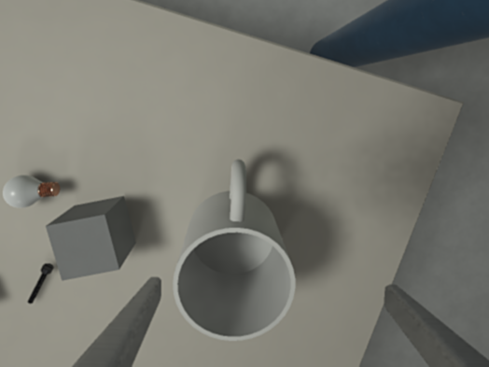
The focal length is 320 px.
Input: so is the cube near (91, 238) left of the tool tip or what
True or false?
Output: True.
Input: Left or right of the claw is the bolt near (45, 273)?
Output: Left.
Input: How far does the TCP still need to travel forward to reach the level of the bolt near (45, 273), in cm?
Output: 15.8 cm.
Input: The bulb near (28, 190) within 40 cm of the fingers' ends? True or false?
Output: True.
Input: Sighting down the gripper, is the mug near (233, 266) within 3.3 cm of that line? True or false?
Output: False.
